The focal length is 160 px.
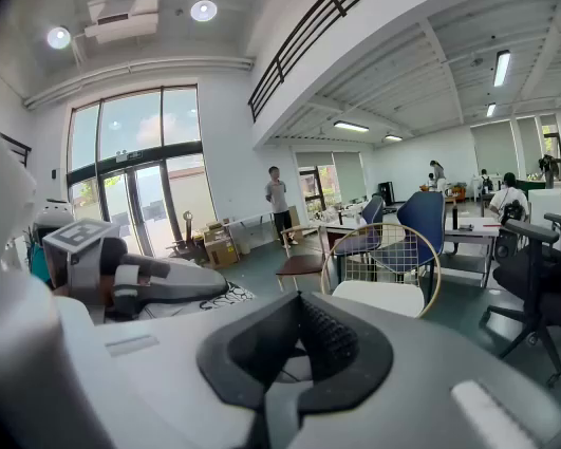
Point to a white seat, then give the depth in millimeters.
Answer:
[381, 296], 582 millimeters

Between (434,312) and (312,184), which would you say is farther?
(312,184)

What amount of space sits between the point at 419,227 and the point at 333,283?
0.965 metres

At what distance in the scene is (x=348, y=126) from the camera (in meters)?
2.805

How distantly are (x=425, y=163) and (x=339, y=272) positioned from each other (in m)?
5.199

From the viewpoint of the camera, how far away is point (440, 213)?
2.316ft

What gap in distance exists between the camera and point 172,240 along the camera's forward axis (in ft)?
10.798

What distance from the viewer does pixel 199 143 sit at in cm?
334.7

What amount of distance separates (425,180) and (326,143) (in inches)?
136.12

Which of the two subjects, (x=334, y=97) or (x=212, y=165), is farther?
(x=212, y=165)

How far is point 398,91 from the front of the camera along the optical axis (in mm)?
1863

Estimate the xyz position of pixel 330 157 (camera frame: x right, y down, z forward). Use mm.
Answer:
(1595, -2181, 4776)

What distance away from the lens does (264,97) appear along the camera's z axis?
2.853 metres

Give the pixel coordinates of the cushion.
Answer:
(237,294)

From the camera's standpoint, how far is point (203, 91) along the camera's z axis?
3006 millimetres

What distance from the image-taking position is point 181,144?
3.194 metres

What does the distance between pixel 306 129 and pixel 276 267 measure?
329.1cm

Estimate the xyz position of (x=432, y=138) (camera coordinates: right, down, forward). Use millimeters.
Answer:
(4623, -2628, 3220)

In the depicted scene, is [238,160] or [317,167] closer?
[238,160]
